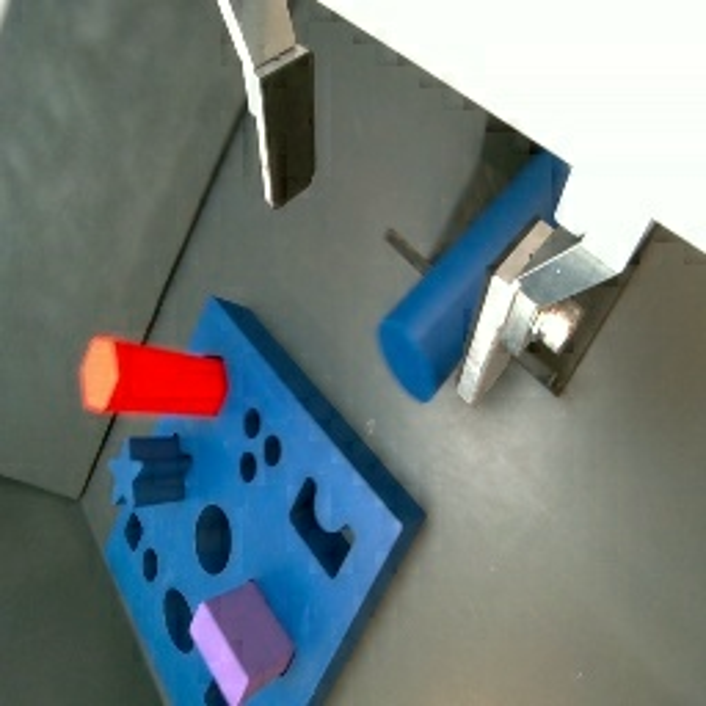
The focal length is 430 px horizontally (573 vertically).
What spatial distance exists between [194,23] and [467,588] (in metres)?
0.450

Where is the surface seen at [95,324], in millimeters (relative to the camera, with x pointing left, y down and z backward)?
(279, -27, -479)

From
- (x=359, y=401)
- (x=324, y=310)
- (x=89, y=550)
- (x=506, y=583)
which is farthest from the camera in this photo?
(x=89, y=550)

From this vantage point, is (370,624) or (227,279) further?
(227,279)

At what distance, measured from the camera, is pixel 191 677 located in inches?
14.01

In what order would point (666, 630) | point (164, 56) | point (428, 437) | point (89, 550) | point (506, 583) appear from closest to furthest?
1. point (666, 630)
2. point (506, 583)
3. point (428, 437)
4. point (164, 56)
5. point (89, 550)

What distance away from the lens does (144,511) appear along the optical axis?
403mm

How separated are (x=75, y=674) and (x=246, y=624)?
0.248 meters

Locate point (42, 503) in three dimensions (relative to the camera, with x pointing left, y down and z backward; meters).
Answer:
(0.360, 0.132, -0.510)

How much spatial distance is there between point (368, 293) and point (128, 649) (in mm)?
379

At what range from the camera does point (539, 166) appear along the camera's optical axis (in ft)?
0.826

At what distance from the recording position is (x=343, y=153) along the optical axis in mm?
389

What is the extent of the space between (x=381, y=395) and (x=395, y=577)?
4.15 inches

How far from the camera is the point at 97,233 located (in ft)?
1.489

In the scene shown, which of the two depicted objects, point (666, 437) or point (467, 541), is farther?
point (467, 541)

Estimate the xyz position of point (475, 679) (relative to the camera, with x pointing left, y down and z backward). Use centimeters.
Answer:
(-9.0, 16.8, -29.5)

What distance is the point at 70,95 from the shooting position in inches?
16.32

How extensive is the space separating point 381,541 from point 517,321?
0.666 feet

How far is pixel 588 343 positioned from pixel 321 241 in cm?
22.4

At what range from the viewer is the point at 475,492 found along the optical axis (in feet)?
1.005

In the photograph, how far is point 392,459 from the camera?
33.9 cm

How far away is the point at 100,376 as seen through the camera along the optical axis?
287 mm

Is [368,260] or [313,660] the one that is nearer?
[313,660]
